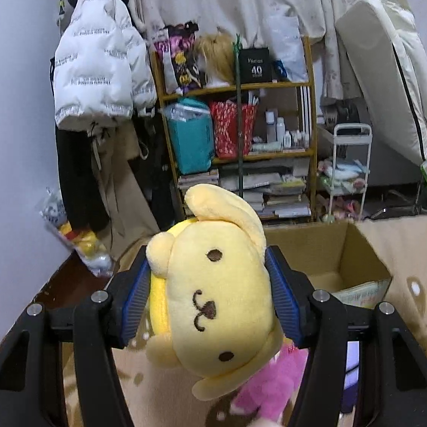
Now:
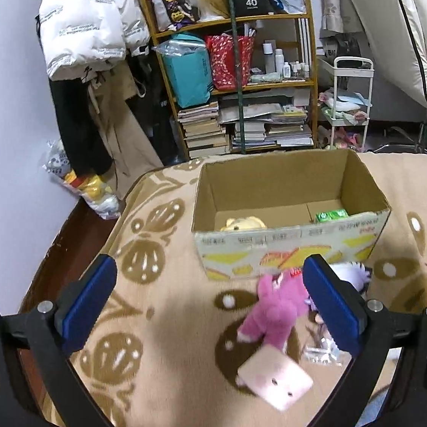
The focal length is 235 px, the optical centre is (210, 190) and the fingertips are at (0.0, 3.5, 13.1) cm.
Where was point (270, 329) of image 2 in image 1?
[265, 402]
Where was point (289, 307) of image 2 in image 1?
[286, 381]
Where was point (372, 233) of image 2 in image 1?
[372, 303]
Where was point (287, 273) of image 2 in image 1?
[285, 349]
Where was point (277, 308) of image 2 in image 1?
[273, 383]
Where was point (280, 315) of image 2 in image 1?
[277, 389]
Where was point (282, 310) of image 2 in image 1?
[278, 385]
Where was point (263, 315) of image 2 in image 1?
[259, 389]
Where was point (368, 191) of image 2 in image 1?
[368, 262]
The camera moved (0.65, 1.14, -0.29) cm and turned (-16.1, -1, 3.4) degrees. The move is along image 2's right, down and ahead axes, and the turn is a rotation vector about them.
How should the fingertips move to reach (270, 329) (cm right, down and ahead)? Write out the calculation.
In image 1: (265, 402)
Lens distortion: too large to triangulate
Depth ≈ 23.2 cm
Right of the camera ≈ 7.0 cm
Down from the camera ≈ 16.2 cm
From the fingertips = (right, down, depth) − fingertips = (7.0, 16.2, 23.2) − (0.0, 3.5, 13.1) = (7.0, 12.7, 10.1) cm
Between the fingers? no
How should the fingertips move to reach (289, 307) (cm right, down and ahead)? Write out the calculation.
In image 1: (286, 381)
Lens distortion: too large to triangulate
Depth ≈ 24.1 cm
Right of the camera ≈ 9.4 cm
Down from the camera ≈ 13.8 cm
From the fingertips = (right, down, depth) − fingertips = (9.4, 13.8, 24.1) − (0.0, 3.5, 13.1) = (9.4, 10.3, 11.0) cm
Between the fingers? no
